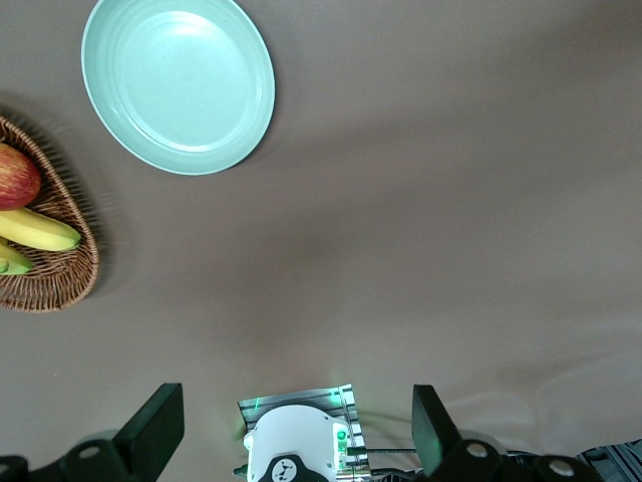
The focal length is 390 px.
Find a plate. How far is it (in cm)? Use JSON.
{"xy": [179, 74], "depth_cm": 42.2}
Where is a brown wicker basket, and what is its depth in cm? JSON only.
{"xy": [61, 278], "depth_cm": 52.7}
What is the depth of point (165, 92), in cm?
43.0
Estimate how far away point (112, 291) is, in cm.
55.2
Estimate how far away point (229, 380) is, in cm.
63.9
